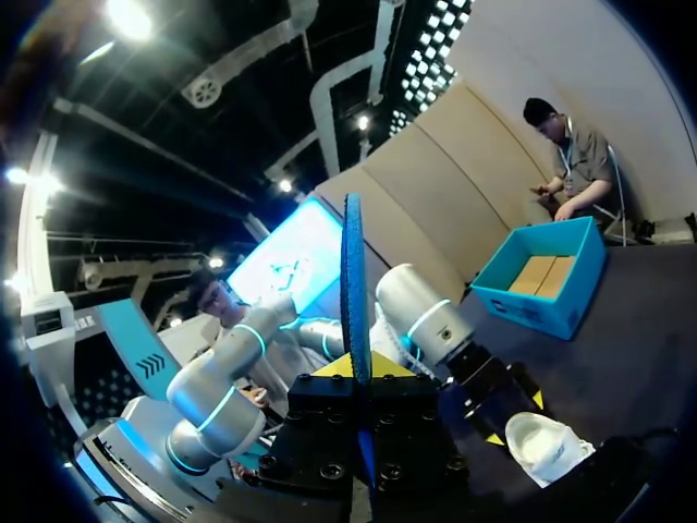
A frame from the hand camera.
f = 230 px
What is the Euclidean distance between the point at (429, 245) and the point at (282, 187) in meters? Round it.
5.0 m
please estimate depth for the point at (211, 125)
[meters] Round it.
3.0 m
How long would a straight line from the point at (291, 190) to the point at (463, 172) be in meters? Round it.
5.1 m
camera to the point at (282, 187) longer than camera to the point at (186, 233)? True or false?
true
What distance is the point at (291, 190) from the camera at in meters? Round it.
6.0 m
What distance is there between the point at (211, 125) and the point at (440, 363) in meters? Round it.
4.8 m
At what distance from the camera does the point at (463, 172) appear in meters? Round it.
2.2 m
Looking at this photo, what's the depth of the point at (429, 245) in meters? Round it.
2.3 m
